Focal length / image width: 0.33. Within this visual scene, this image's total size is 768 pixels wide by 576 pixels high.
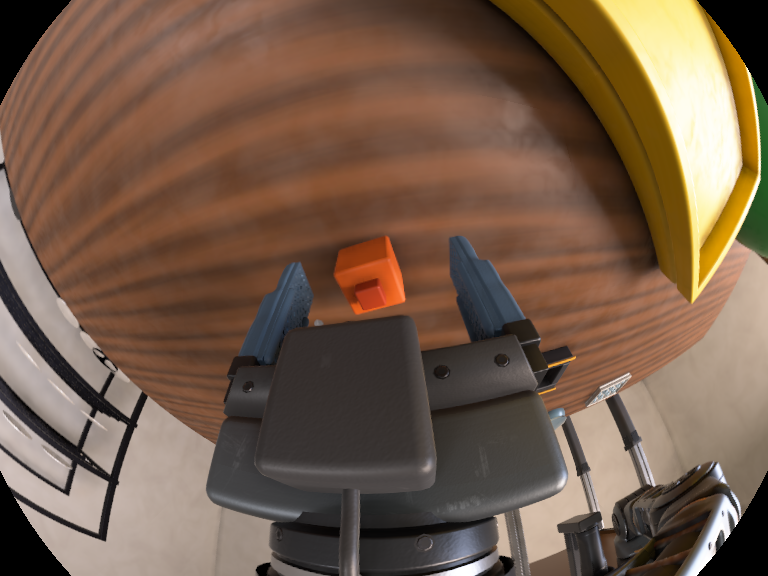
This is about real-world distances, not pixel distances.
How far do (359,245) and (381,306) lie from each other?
5.5 centimetres

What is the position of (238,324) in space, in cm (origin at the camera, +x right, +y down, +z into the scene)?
(-17.9, 4.5, 27.8)

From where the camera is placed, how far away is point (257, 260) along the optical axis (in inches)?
8.85

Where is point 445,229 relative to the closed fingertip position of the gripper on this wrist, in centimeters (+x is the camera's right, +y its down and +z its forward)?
(5.8, -3.8, 5.6)

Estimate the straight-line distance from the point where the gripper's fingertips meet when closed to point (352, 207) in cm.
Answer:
7.0

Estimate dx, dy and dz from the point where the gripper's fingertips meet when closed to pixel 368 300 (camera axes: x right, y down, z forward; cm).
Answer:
(-0.7, 2.2, 3.4)

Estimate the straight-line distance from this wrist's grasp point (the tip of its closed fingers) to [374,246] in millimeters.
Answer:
51

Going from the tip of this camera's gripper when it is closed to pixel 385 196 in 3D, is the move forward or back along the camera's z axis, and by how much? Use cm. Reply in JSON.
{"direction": "forward", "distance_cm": 3.7}

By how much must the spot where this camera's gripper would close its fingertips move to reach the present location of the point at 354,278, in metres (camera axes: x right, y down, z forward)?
(-0.018, 0.005, 0.036)

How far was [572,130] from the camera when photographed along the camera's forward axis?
15.1 centimetres

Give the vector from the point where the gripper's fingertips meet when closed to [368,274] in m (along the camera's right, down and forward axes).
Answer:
(-0.007, 0.002, 0.034)

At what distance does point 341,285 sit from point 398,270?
5.2 centimetres

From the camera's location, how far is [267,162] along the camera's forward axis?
170mm

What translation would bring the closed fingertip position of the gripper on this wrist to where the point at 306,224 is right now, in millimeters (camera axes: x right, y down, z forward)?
(-61, -41, 48)

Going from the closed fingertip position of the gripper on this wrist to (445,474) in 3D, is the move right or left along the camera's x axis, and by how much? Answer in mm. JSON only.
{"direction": "right", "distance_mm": 18}

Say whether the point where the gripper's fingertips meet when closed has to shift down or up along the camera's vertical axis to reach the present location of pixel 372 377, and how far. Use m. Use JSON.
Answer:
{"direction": "down", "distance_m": 0.029}

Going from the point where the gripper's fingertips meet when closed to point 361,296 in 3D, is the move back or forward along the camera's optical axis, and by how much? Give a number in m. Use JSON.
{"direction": "forward", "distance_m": 0.031}

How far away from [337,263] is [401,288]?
0.055m

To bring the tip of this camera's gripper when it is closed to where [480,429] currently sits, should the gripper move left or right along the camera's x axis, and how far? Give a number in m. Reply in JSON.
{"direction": "right", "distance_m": 0.027}

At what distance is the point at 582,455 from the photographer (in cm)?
76.2
